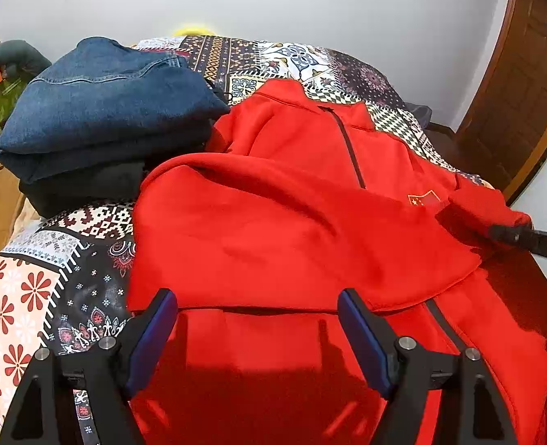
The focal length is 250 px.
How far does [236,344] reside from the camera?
0.134m

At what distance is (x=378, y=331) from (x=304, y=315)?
7.7 centimetres

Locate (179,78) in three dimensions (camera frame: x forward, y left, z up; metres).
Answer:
(0.204, 0.090, 0.143)

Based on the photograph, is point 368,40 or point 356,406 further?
point 368,40

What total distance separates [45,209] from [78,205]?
6.6 cm

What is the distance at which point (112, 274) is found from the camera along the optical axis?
0.182m

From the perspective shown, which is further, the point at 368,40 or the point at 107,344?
the point at 368,40

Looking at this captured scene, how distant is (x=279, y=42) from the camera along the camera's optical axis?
1093 mm

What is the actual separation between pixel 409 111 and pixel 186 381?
0.754 m

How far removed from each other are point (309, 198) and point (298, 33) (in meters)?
1.313

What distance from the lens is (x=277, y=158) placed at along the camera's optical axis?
0.266 metres

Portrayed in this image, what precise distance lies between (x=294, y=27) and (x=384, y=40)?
22.46 inches

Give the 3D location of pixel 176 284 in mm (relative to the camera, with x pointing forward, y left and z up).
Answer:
(144, 60, -39)

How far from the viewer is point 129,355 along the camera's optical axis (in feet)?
0.203

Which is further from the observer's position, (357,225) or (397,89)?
(397,89)

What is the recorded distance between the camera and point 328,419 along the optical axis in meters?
0.110

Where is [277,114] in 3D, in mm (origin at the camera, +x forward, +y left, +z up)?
(311, -7, 142)

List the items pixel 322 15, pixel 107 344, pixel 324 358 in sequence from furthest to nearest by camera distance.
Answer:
pixel 322 15 → pixel 324 358 → pixel 107 344

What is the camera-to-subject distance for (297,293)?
6.10 inches

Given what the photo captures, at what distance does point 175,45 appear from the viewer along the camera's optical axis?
17.17 inches

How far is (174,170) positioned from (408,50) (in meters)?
1.740

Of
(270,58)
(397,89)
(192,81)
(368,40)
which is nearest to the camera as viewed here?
(192,81)

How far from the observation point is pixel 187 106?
19.1cm
